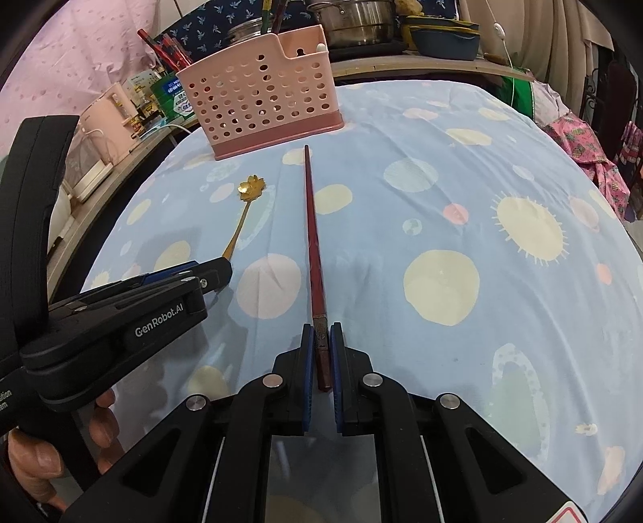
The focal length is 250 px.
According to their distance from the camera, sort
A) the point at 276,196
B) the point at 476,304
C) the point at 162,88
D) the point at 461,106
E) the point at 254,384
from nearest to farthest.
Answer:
the point at 254,384 → the point at 476,304 → the point at 276,196 → the point at 461,106 → the point at 162,88

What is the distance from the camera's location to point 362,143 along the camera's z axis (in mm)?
234

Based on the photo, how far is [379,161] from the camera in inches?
8.18

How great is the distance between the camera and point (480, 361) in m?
0.099

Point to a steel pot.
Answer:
[354,20]

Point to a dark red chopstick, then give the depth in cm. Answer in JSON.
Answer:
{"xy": [311, 225], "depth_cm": 17.5}

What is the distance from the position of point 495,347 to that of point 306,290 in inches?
4.42

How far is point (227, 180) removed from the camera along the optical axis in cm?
25.5

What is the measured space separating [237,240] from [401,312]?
0.443 ft

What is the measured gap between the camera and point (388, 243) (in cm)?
15.3

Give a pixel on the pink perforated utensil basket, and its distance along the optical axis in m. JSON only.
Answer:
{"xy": [261, 91], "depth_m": 0.229}

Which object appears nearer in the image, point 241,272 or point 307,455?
point 307,455

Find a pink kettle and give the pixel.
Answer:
(114,108)

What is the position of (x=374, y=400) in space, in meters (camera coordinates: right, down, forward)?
(0.016, 0.041, 0.070)

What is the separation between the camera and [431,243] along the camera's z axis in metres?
0.146

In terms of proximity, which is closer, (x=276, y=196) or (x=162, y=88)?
(x=276, y=196)

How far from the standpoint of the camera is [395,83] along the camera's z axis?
37.8 cm

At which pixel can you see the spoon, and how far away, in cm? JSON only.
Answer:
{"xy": [252, 188], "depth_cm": 21.7}

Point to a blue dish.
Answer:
(446, 40)

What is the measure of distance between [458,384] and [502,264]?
0.258 feet

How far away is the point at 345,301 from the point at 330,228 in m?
0.058

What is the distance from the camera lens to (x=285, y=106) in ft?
0.815

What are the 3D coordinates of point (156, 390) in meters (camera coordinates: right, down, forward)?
(-0.114, 0.082, 0.128)
